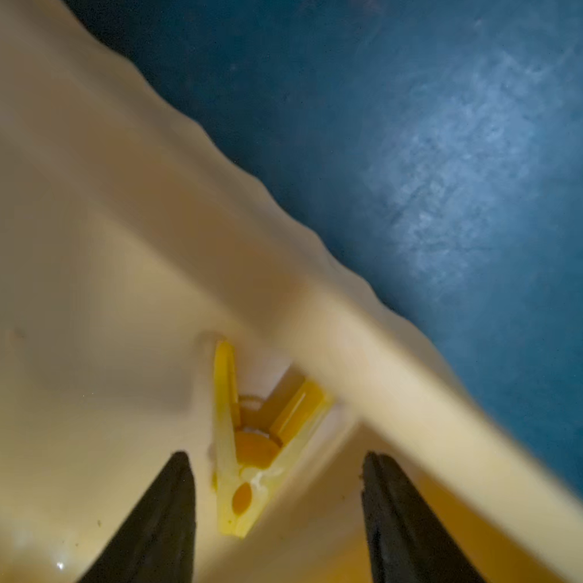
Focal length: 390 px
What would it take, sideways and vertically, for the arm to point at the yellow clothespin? 0.006m to the left / 0.001m up.
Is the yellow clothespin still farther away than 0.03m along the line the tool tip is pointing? No.
